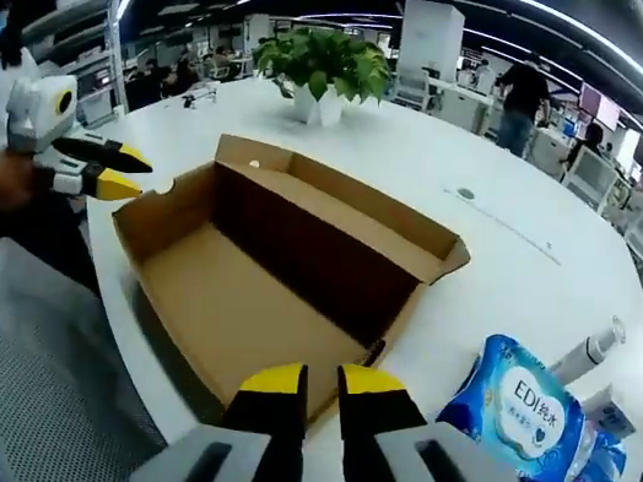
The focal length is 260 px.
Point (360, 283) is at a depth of 22.4 centimeters.
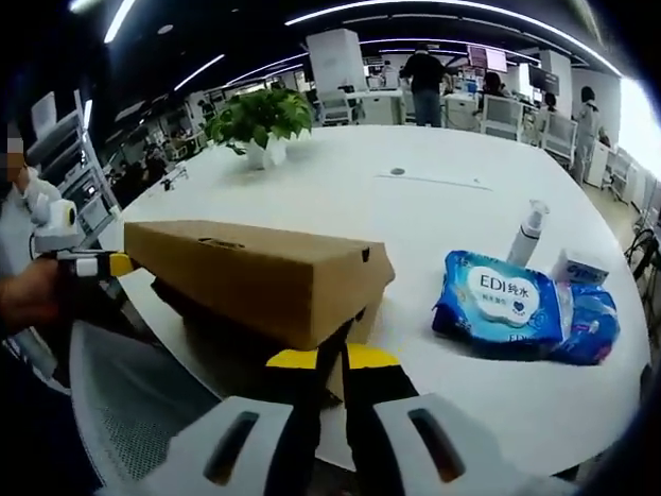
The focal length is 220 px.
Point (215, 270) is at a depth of 10.6 centimeters.
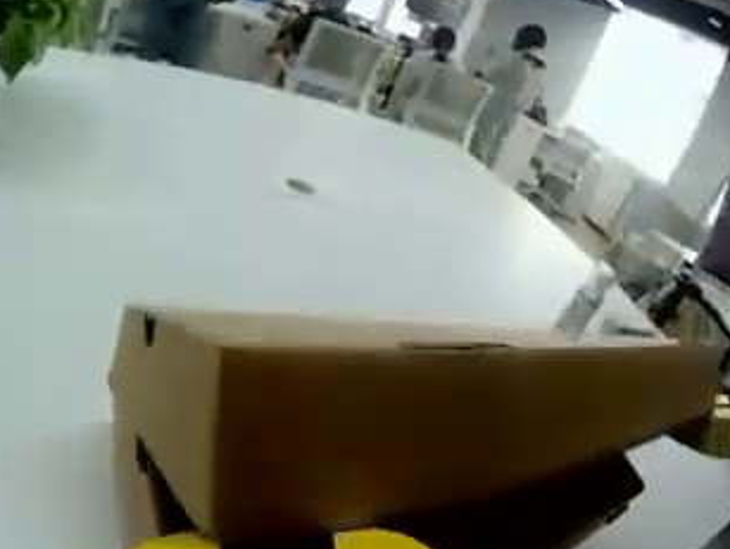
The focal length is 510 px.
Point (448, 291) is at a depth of 58.5 centimeters.
